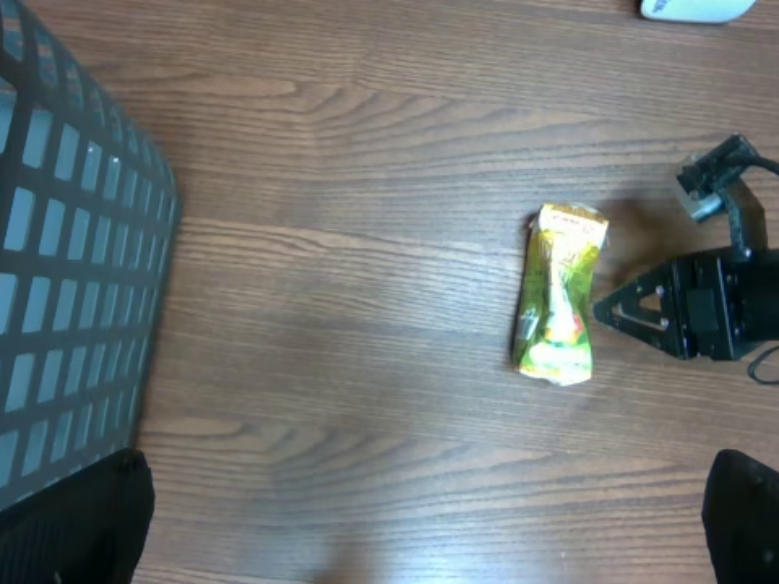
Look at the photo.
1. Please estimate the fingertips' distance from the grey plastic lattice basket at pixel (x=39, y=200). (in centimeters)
22.7 centimeters
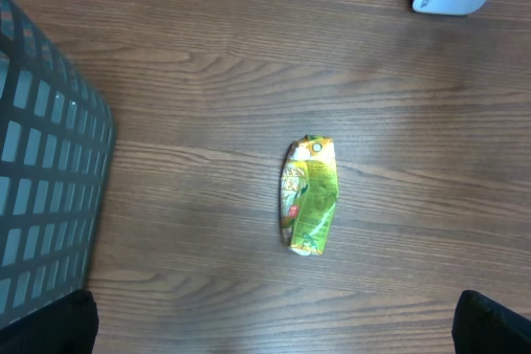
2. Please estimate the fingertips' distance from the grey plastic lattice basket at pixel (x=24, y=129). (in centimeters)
22.7 centimeters
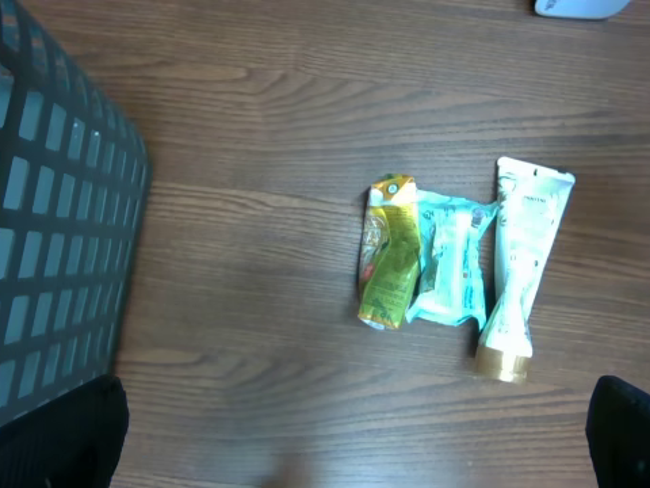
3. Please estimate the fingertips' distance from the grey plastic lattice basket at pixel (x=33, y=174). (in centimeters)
22.6 centimeters
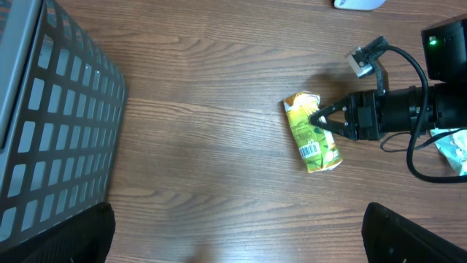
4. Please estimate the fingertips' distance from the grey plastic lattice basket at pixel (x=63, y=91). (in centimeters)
22.7 centimeters
